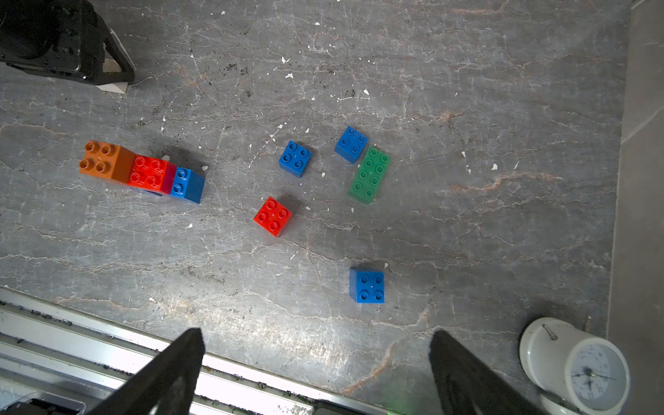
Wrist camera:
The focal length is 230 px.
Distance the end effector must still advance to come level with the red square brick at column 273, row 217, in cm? About 16.9 centimeters
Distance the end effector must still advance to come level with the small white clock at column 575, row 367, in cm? About 9.3 centimeters
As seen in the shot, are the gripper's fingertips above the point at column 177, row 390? Yes
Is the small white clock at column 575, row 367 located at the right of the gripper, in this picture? Yes
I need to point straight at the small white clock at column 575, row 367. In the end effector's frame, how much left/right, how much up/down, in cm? 27.5 centimeters right, 16.7 centimeters down
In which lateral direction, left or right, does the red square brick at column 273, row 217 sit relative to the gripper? Left
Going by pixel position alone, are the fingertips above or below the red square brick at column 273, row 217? Below
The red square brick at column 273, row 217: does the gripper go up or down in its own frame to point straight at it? Down
